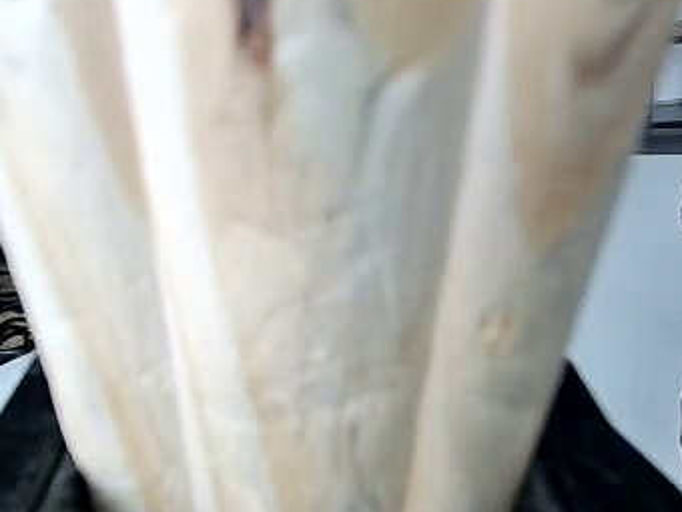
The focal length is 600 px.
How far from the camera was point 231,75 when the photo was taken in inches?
1.96

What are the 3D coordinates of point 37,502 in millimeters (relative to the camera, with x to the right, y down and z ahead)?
(-28, 23, 52)

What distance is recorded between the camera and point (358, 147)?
0.052 meters

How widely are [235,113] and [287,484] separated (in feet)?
0.113

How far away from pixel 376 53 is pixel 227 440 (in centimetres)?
3.6

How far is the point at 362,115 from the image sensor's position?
51 millimetres

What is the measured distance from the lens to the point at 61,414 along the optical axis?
0.191 feet

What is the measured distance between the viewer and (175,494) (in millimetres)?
58

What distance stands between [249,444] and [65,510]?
0.063 ft

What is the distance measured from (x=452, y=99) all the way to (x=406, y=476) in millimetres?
35

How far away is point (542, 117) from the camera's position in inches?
2.11

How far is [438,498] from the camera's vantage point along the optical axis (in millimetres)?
60

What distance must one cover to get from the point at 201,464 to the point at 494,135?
0.040 metres

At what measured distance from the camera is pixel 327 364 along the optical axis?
0.054 metres

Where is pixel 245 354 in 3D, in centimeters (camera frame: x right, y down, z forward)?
(-0.9, 0.9, 5.3)

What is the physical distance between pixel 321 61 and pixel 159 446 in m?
0.038

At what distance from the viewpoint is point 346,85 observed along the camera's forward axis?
50mm

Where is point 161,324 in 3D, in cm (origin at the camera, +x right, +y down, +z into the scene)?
(-1.6, 0.6, 5.4)
